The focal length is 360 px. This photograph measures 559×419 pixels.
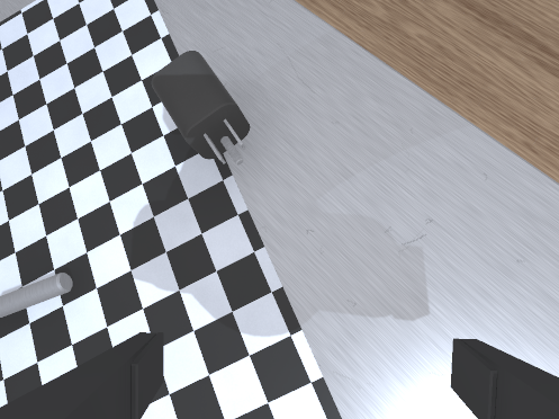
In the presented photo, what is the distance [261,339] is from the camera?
179 millimetres

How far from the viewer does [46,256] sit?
0.219 metres

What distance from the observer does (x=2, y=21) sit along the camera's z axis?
0.927ft

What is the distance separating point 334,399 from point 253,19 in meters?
0.222

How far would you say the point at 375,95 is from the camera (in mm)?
200

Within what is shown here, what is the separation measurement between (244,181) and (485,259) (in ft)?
0.417

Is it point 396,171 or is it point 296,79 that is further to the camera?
point 296,79

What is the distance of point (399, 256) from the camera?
0.175 metres

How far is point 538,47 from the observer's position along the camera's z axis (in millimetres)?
1026

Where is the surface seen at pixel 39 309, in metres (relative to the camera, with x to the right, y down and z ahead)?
(-0.139, 0.058, 0.211)

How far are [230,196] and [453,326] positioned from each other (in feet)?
0.423

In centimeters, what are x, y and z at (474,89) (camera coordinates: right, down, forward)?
(56.0, -34.5, 103.6)

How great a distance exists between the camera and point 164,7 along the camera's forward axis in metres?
0.250

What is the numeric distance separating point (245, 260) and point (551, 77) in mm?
1184

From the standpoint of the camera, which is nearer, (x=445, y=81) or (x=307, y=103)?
(x=307, y=103)

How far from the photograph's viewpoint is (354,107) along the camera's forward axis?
0.200 m

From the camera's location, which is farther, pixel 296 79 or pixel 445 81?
pixel 445 81

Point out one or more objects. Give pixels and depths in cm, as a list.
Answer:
- plug [201, 107]: 17.8 cm
